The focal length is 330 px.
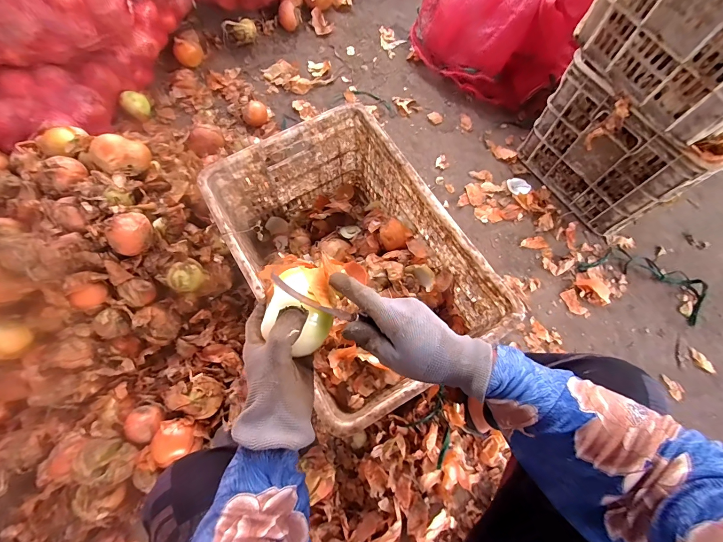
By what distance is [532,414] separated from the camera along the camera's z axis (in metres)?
0.277

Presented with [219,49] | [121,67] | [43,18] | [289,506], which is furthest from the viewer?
[219,49]

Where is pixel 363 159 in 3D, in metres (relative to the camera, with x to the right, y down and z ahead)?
(0.005, -0.263, 0.771)

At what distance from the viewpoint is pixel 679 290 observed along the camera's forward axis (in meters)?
0.787

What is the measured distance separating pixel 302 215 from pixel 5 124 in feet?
2.369

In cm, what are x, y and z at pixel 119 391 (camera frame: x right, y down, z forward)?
(-49.1, 24.4, 66.3)

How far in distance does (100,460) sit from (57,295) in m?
0.322

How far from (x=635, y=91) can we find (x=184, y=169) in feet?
3.040

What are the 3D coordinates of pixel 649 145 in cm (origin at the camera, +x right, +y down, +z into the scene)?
(55.0, -23.9, 62.3)

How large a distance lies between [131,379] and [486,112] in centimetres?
114.0

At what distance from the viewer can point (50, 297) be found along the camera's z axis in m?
0.634

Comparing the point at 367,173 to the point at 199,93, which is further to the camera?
the point at 199,93

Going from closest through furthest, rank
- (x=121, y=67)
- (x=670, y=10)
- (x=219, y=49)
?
1. (x=670, y=10)
2. (x=121, y=67)
3. (x=219, y=49)

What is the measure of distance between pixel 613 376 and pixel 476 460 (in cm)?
43.8

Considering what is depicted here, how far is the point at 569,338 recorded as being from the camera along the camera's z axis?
2.473 feet

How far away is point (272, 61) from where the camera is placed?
1069 millimetres

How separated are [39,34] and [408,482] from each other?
126.4 cm

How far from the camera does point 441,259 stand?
0.657m

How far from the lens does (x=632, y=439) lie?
0.836 ft

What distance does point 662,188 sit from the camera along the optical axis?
65.5 cm

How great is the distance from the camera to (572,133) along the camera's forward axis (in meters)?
0.753

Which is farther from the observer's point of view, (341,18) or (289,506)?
(341,18)
